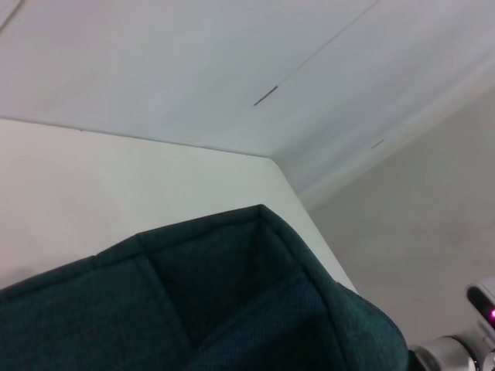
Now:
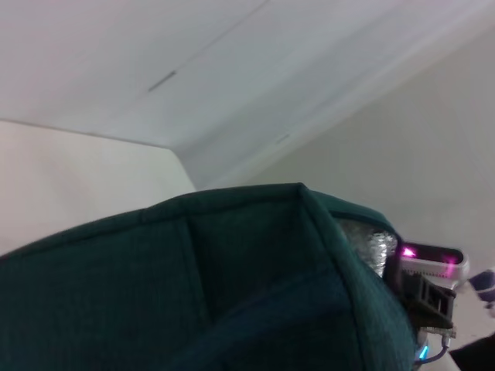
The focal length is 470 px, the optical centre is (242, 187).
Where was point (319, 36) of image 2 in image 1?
[412, 42]
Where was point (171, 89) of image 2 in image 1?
[273, 102]
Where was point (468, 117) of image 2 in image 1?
out of view
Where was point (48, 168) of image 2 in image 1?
[174, 176]
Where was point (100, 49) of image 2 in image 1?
[217, 72]
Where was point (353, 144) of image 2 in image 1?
[453, 146]
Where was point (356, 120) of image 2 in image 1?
[454, 122]
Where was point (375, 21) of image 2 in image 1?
[469, 22]
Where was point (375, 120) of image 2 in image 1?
[476, 120]
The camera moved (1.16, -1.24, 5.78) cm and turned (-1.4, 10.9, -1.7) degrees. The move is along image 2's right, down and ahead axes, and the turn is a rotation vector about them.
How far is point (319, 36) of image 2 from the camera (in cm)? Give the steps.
Same point in image 1: (412, 42)
Lens distortion: small
Without the rotation = (412, 42) rotated by (1.4, -10.9, 1.7) degrees = (321, 40)
Parallax in y = 40 - 36 = 4 px, too small to triangulate
Estimated depth: about 71.3 cm
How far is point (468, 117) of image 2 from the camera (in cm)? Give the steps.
Same point in image 1: out of view, so can't triangulate
Estimated depth: about 135.1 cm
